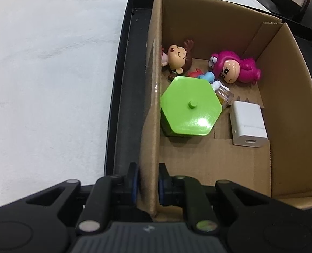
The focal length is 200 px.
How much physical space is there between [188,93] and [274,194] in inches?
5.70

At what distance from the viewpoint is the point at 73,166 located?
18.9cm

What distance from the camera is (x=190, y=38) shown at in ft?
0.682

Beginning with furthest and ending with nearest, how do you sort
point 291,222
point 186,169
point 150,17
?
point 150,17, point 186,169, point 291,222

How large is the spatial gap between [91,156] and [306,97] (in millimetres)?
218

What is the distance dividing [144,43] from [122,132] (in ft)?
0.418

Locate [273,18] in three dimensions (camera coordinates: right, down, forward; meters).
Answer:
(0.130, -0.115, 0.167)

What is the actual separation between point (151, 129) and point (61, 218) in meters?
0.075

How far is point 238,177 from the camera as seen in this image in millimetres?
189

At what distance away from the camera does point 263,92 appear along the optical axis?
21.9 cm

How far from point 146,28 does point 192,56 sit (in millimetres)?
87

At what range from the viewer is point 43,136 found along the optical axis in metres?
0.197

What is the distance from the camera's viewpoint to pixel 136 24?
265 millimetres

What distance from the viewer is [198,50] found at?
0.224 m

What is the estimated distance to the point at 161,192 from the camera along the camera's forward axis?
0.328 ft

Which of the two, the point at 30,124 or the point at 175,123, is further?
the point at 30,124

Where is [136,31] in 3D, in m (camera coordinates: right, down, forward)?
(-0.027, -0.133, 0.259)

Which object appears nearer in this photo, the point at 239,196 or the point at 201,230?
the point at 201,230

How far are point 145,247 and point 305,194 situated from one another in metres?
0.163

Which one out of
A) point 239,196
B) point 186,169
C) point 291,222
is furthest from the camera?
point 186,169

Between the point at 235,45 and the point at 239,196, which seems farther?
the point at 235,45

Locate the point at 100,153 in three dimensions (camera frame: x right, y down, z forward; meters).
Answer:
(-0.056, 0.027, 0.197)

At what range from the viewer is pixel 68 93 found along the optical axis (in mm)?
219
